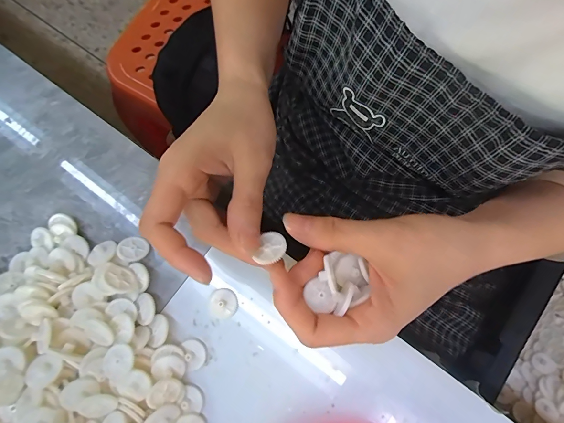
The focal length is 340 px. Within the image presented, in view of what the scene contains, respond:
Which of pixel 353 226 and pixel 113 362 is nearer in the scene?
pixel 353 226

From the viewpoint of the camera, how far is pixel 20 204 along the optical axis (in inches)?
10.88

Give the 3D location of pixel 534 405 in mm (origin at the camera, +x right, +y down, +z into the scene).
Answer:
(272, 209, 363)

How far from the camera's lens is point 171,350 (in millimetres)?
235

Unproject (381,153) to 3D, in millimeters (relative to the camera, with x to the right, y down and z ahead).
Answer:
(89, -52, 303)

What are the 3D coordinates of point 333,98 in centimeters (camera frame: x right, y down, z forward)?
(4.1, -8.9, 26.7)

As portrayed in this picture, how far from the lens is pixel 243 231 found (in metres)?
0.198

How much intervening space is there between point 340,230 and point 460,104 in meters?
0.102

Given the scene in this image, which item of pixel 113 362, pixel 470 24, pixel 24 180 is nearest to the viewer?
pixel 470 24

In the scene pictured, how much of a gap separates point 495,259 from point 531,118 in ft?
0.288

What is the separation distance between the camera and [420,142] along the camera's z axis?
0.243 m

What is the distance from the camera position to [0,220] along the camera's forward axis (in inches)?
10.77

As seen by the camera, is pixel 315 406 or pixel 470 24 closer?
pixel 470 24

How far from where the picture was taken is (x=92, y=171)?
27.9 centimetres

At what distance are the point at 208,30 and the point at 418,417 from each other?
0.579 m

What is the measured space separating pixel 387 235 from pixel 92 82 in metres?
1.357

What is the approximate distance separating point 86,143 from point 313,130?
0.213 m

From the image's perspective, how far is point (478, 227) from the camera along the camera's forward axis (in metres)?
0.196

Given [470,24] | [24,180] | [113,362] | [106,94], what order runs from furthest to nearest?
[106,94] > [24,180] > [113,362] > [470,24]

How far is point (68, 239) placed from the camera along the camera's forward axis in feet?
0.842

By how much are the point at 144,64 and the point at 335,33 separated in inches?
20.20

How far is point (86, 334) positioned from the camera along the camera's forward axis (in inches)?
9.22

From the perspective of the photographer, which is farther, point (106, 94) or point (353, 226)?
point (106, 94)
